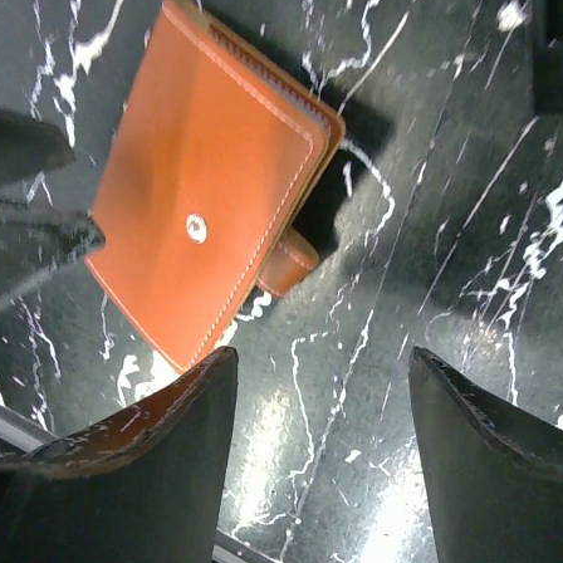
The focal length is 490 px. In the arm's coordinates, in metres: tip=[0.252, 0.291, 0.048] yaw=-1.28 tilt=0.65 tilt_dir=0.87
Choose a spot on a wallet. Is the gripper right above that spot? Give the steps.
Wallet: pixel (223, 148)
Where the gripper would land: (365, 320)
Offset right in the picture ≈ -0.035 m
Offset up in the picture ≈ 0.062 m
Picture right, in the arm's axes = (cos(yaw), sin(yaw)) = (cos(-1.28), sin(-1.28)) = (0.287, -0.958)
Picture up, in the arm's axes = (-sin(yaw), cos(yaw)) = (0.958, 0.287)
Move = offset right × picture right + offset up × picture up = -0.035 × (0.287, -0.958) + 0.062 × (0.958, 0.287) = (0.049, 0.051) m
New position = tip + move = (0.252, 0.291) + (0.049, 0.051) = (0.301, 0.342) m
Distance to move = √(0.049² + 0.051²) = 0.071 m
Lined up (within 0.02 m)? 0.071 ≥ 0.02, so no
